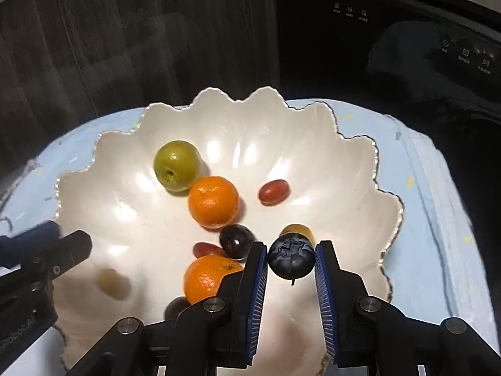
Input: narrower than 9 millimeters, the blueberry? Write 1 for yes and 0 for no.
Output: 0
Input: I want to know how far the blueberry is from the camera. In mm, please.
Output: Depth: 109 millimeters.
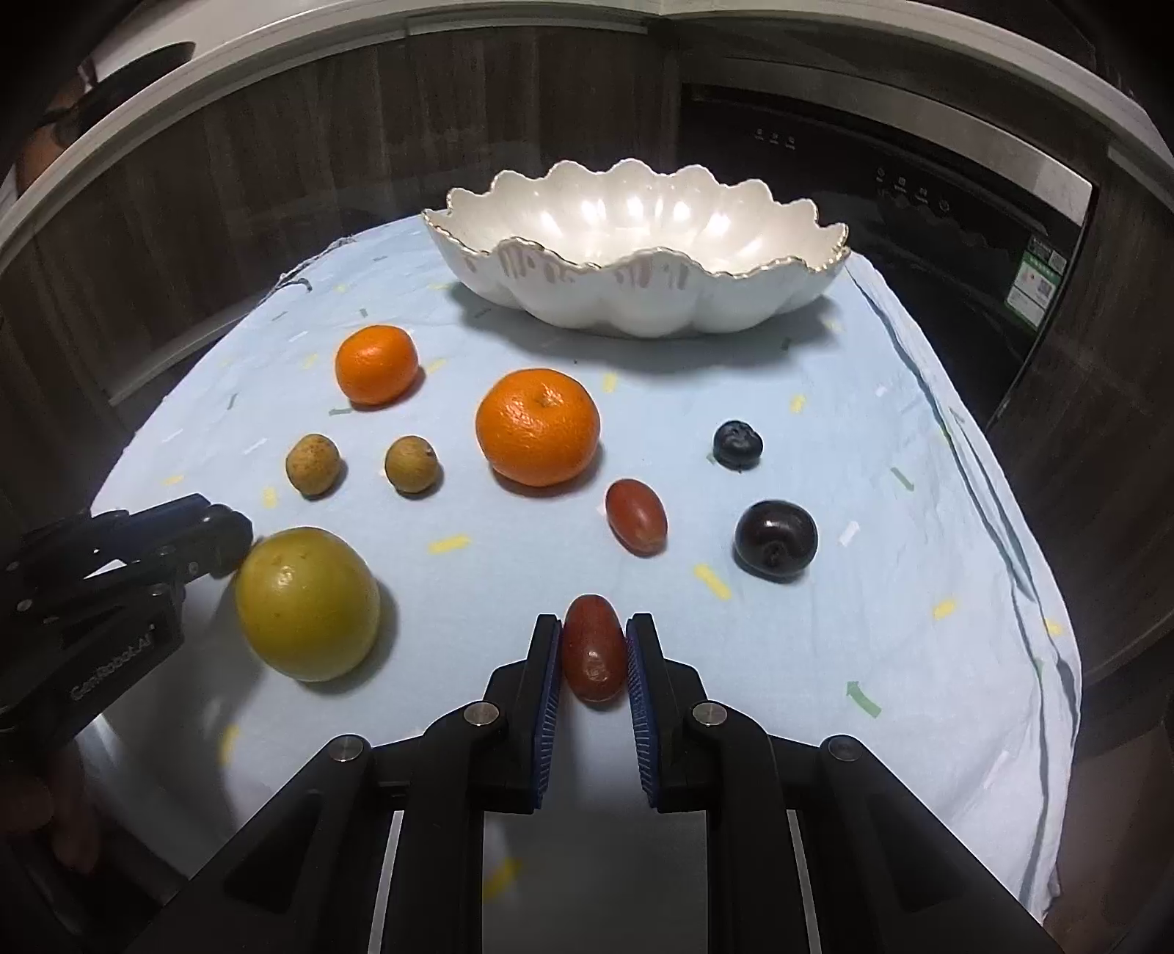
Input: I want to know how far the blueberry is from the camera. In mm, please.
Output: Depth: 177 millimeters.
